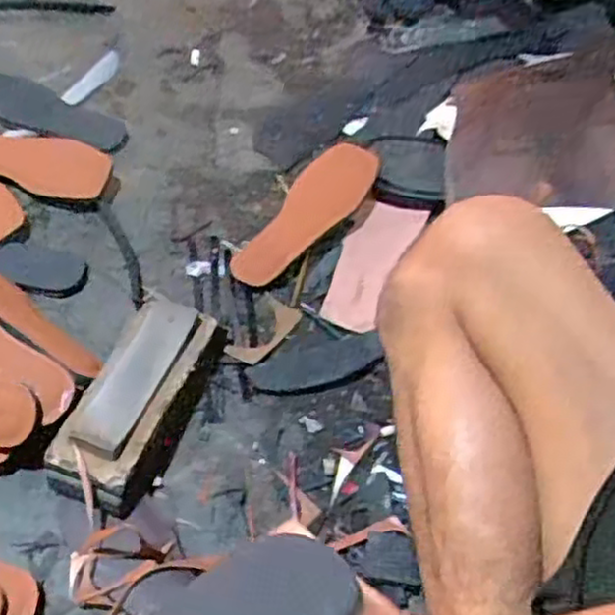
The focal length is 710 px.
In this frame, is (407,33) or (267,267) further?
(407,33)

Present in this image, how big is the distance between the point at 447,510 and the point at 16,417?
1.290 ft

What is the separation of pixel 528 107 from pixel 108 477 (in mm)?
655

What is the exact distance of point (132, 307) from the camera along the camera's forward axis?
2.617ft

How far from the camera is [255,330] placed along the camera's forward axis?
2.696ft

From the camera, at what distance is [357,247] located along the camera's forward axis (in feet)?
2.91

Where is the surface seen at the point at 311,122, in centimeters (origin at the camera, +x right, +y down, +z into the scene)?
(-0.8, -26.0, 111.5)

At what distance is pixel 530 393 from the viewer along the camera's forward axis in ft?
1.68

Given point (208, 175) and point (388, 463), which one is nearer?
point (388, 463)

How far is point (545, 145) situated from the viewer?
92.7 cm

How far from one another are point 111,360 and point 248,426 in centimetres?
16.0

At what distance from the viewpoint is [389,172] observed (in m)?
0.94

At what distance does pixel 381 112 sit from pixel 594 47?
319 mm

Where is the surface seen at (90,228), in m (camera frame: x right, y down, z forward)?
(-0.278, -0.098, 0.890)

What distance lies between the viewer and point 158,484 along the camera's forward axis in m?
0.68

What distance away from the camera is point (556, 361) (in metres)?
0.52

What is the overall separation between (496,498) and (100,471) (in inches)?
13.28

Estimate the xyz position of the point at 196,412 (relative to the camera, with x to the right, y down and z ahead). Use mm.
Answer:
(-120, 113, 743)

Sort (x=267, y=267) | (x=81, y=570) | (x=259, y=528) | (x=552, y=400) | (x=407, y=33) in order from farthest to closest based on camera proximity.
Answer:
(x=407, y=33), (x=267, y=267), (x=259, y=528), (x=81, y=570), (x=552, y=400)

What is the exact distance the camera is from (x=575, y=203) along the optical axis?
880 mm

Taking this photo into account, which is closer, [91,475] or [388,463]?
[91,475]

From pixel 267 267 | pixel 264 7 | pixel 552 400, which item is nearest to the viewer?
pixel 552 400

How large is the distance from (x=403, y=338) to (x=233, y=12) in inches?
34.38
